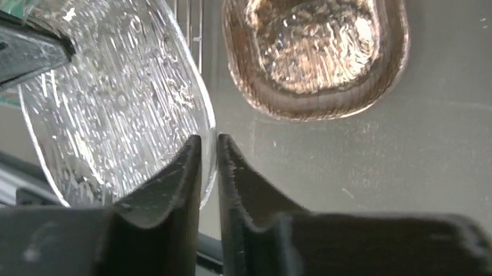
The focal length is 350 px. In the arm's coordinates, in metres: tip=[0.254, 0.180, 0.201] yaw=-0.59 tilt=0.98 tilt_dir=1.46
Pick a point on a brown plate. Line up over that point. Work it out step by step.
Brown plate: pixel (316, 24)
Where the gripper would land: (321, 112)
Error right in the picture ≈ -0.007 m
Error up in the picture ≈ 0.071 m
Picture right, in the arm's axes = (cos(yaw), sin(yaw)) = (cos(-0.59), sin(-0.59)) = (0.831, -0.556)
Picture up, in the arm's axes = (-sin(yaw), cos(yaw)) = (0.556, 0.831)
Move = error right × picture right + error up × picture up = -0.007 × (0.831, -0.556) + 0.071 × (0.556, 0.831) = (0.034, 0.063) m
Target = tip + move = (0.254, 0.180) + (0.034, 0.063) = (0.288, 0.243) m
Length of the move = √(0.034² + 0.063²) = 0.072 m
Lined up before moving (within 0.02 m)? 0.072 ≥ 0.02, so no
